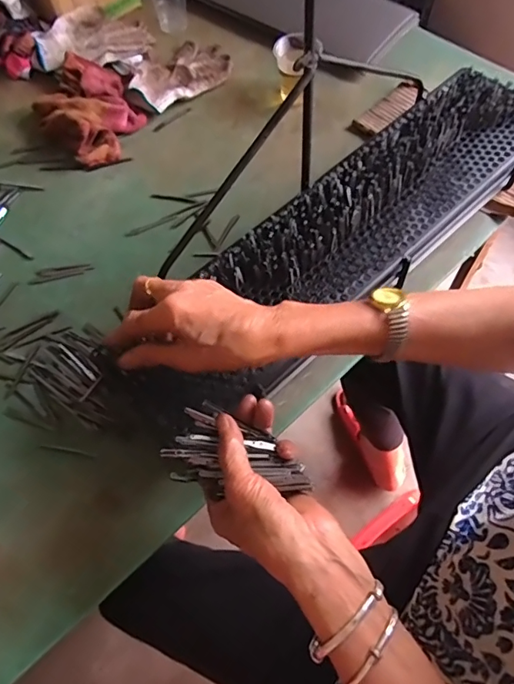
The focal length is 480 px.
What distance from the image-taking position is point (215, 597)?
1.734 feet

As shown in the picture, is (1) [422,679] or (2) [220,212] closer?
(1) [422,679]

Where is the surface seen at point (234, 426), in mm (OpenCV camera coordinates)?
(-17, 65, 368)

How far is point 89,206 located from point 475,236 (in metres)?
0.51

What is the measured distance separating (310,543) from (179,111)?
66.2 centimetres

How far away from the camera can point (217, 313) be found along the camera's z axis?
1.228 ft

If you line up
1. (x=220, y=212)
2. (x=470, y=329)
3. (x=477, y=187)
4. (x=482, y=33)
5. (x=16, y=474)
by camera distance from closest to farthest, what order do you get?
(x=470, y=329)
(x=16, y=474)
(x=477, y=187)
(x=220, y=212)
(x=482, y=33)

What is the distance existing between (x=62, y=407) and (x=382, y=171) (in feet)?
1.44

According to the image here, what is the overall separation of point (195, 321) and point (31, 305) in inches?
12.44

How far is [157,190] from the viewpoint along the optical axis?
0.67 m

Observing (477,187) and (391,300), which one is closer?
(391,300)

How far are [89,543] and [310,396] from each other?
25.9 centimetres

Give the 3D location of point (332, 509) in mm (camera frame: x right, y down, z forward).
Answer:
(163, 361, 1043)

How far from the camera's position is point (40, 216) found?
2.157 feet

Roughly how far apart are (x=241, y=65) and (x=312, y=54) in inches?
15.99

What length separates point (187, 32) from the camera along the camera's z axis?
84.2cm

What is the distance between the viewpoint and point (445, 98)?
24.05 inches

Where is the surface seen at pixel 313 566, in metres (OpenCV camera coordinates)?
(0.035, 0.139, 0.300)

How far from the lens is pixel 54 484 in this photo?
485mm

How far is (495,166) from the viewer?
1.865 ft

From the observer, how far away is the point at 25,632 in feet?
1.38

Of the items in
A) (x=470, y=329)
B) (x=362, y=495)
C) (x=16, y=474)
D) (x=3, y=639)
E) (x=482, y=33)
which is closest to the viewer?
(x=470, y=329)

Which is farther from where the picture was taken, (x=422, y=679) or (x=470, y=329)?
(x=470, y=329)
